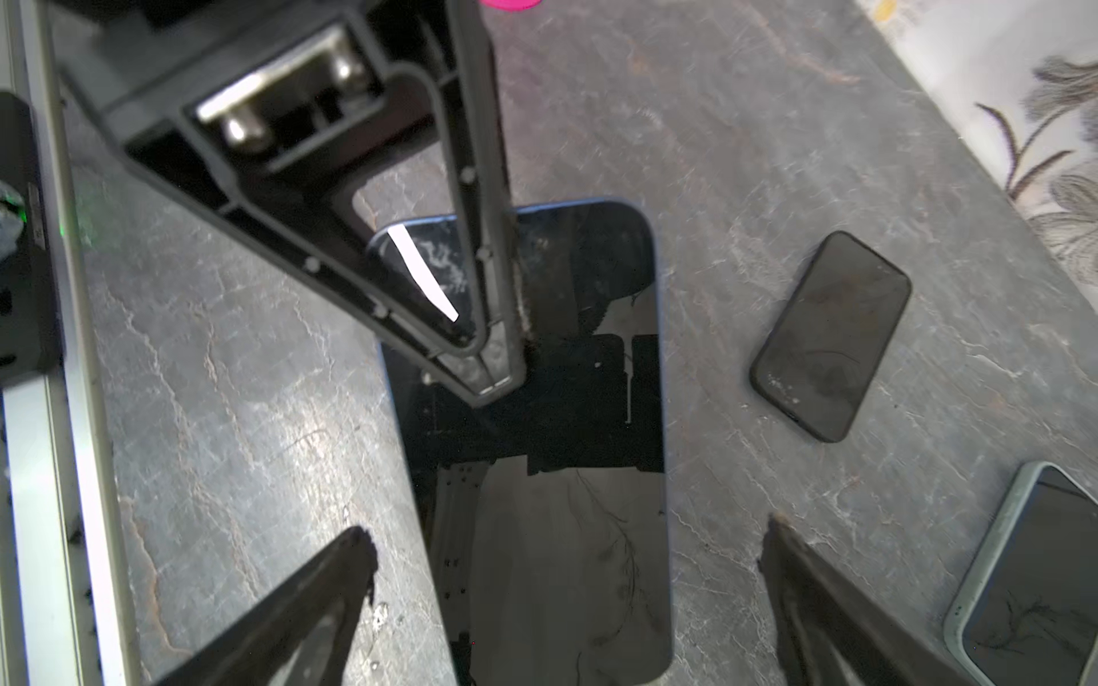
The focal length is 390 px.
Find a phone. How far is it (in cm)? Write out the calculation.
Location: (814, 367)
Endpoints: (785, 308), (879, 362)
Apparent span = sqrt((879 - 785)**2 + (362 - 308)**2) = 108 px
True span ~ 7.5 cm
Depth = focal length * true span / apparent span = 390 * 7.5 / 108 = 27.1 cm
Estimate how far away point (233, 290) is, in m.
0.26
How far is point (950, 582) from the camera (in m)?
0.25
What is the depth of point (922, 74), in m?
0.41
